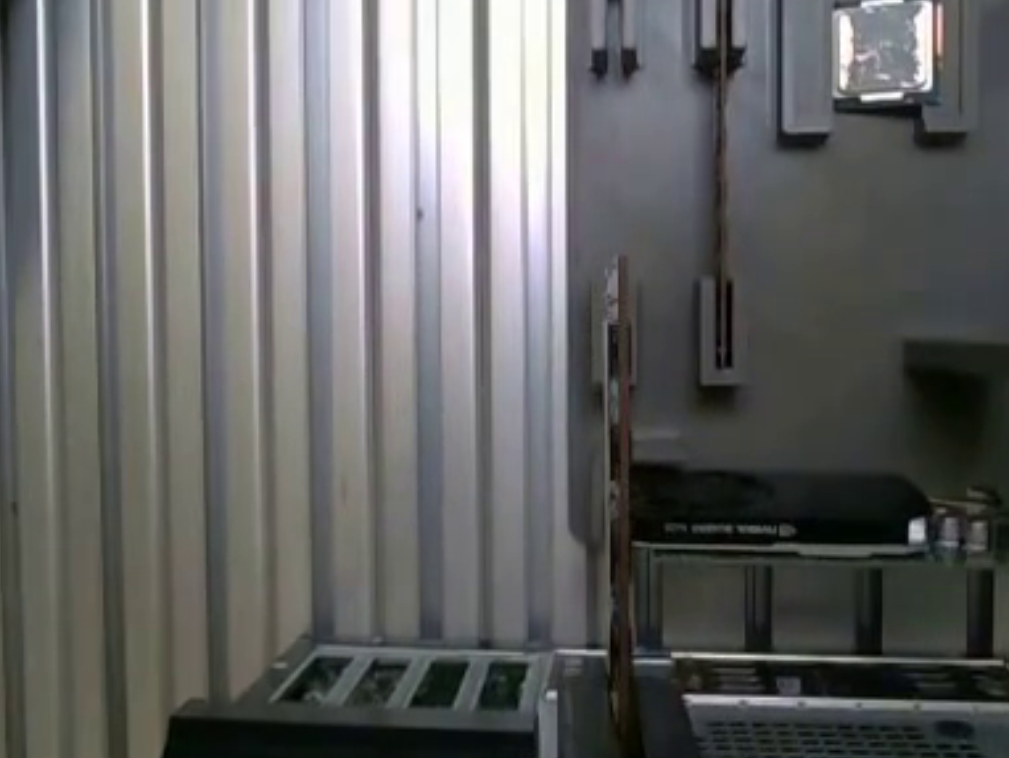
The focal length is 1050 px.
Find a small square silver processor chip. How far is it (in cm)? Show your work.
Pixel: (888, 38)
Opposite edges: (833, 50), (939, 50)
Apparent size = 939 - 833 = 106 px
Real size ≈ 3.4 cm
Depth = focal length * real size / apparent size = 1050 * 3.4 / 106 = 33.7 cm
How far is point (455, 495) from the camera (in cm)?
37.5
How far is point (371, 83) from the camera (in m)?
0.371
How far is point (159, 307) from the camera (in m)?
0.378
